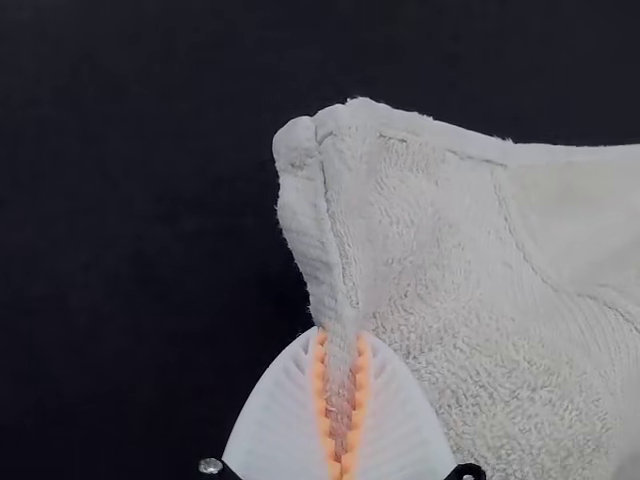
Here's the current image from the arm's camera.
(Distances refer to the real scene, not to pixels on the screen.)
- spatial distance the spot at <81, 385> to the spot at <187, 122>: 0.10 metres
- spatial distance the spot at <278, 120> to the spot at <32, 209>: 0.10 metres
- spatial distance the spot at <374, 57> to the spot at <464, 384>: 0.15 metres
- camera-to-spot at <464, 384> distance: 0.13 metres
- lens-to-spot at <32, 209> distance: 0.16 metres
